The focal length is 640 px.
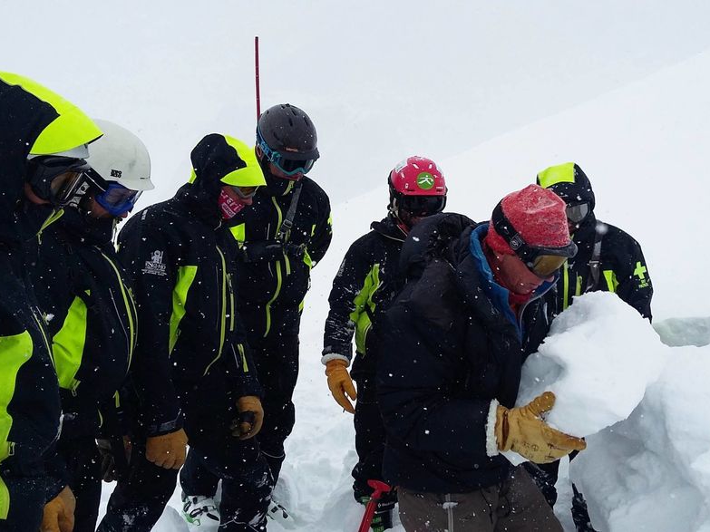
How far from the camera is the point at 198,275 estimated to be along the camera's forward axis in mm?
3539

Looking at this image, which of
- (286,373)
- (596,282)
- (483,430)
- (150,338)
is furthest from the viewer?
(286,373)

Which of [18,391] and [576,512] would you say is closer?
[18,391]

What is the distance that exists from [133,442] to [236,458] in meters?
0.71

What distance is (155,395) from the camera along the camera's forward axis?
323 centimetres

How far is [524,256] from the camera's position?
2.49 m

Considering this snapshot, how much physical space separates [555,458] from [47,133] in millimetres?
2170

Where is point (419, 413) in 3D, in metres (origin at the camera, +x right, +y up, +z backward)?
(0.26, -0.60, -2.60)

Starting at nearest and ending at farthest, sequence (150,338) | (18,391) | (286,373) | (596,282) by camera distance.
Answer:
(18,391), (150,338), (596,282), (286,373)

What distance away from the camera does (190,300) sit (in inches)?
140

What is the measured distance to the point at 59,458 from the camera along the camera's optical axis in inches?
98.6

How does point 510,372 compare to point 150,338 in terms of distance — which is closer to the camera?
point 510,372

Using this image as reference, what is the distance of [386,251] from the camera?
14.1ft

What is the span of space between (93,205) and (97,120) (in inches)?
19.7

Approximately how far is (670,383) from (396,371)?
4.20 ft

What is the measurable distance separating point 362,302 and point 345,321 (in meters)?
0.18

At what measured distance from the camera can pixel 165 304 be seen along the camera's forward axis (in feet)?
11.2

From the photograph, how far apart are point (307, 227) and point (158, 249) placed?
1.59 m

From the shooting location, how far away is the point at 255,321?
461 centimetres

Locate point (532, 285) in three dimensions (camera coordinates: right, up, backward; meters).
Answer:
(0.72, -0.08, -2.60)

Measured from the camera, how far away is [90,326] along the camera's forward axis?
105 inches

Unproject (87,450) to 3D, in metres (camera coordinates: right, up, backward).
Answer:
(-1.18, -0.82, -2.86)
